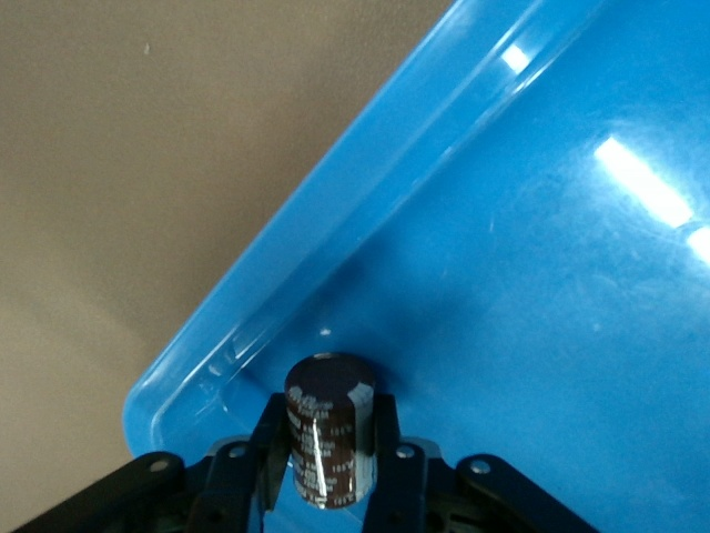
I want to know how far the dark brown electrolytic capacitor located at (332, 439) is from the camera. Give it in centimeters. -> 13.5
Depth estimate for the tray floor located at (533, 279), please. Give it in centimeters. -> 13.1
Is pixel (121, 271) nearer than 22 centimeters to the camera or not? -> Yep.
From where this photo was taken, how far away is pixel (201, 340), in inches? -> 5.0
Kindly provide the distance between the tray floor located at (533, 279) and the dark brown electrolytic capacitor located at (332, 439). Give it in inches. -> 3.1
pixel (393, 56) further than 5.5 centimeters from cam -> Yep.
